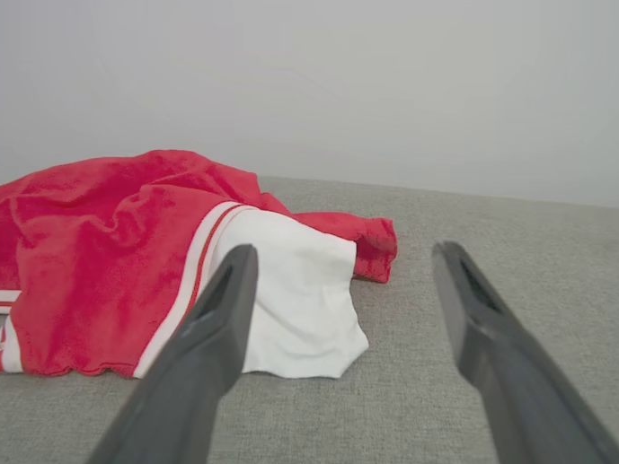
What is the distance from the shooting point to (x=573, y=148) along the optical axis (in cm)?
57.8

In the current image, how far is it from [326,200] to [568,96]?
1.225ft

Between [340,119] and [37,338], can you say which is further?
[340,119]

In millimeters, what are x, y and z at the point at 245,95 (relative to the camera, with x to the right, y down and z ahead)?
(-80, -170, 546)

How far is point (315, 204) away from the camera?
1.339 ft

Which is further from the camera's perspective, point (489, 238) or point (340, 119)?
point (340, 119)

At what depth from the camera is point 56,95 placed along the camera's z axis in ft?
1.80

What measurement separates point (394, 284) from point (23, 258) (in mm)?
238

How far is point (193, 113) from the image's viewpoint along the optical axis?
56.0cm

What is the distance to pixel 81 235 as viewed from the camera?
29.2 centimetres

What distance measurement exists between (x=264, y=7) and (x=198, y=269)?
13.65 inches

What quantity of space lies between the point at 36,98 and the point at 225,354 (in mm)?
597

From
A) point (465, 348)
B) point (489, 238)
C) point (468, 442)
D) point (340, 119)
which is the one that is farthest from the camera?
point (340, 119)

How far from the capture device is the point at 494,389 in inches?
2.91

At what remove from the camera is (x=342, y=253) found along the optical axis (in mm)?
267

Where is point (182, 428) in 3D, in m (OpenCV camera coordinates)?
(-0.019, 0.029, 0.071)

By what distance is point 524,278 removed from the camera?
0.33 meters

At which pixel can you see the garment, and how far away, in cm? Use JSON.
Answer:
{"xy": [116, 264], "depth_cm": 29.7}
